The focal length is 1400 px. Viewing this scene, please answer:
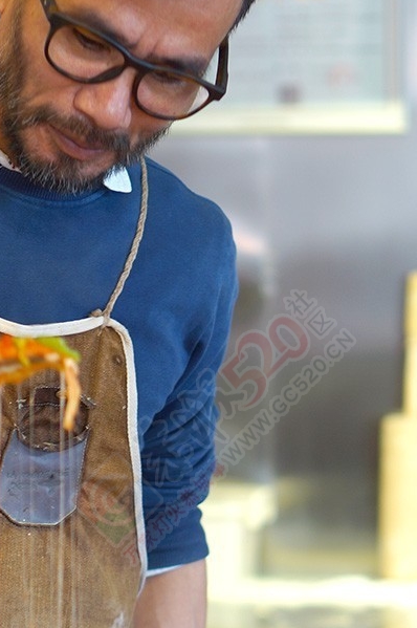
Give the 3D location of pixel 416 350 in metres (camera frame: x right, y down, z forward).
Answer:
(0.41, 0.07, 2.79)

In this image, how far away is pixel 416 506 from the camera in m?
2.72

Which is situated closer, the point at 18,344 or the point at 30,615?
the point at 18,344

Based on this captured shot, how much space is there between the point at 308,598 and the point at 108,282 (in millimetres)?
1312

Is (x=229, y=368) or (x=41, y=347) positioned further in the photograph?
(x=229, y=368)

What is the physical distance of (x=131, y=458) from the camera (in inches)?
61.2

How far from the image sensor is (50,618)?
1.44 m

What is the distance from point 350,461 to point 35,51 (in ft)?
5.26

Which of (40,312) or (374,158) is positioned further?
(374,158)

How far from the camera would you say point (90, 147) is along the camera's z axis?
4.72ft

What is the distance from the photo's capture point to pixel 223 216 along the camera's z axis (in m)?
1.72

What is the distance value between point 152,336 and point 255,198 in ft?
4.43

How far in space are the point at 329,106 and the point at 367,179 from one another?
17 centimetres

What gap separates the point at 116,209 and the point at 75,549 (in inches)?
15.5

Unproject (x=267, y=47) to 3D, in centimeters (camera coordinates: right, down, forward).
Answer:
(12, -53, 288)

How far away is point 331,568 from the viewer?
283 cm

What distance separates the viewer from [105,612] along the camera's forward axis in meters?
1.50

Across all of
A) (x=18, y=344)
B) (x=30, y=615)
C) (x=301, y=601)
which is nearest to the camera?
(x=18, y=344)

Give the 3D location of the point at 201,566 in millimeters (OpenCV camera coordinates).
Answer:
(-8, 311, 1713)

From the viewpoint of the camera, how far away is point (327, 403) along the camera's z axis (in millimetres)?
2856

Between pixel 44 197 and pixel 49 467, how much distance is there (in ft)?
0.97

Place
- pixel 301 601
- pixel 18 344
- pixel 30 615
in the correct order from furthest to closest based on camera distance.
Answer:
1. pixel 301 601
2. pixel 30 615
3. pixel 18 344

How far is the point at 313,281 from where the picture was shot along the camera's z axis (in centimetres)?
288
